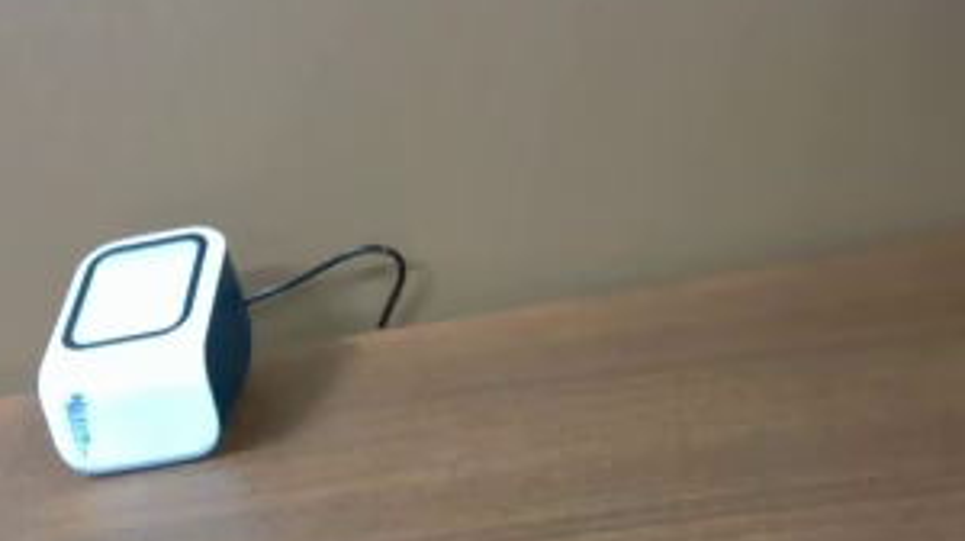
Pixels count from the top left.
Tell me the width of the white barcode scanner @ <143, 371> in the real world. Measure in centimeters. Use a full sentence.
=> A grasp on the white barcode scanner @ <143, 371> requires a jaw opening of about 10.7 centimeters.
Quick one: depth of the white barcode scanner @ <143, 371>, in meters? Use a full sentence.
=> The white barcode scanner @ <143, 371> lies at roughly 0.521 meters from the camera.
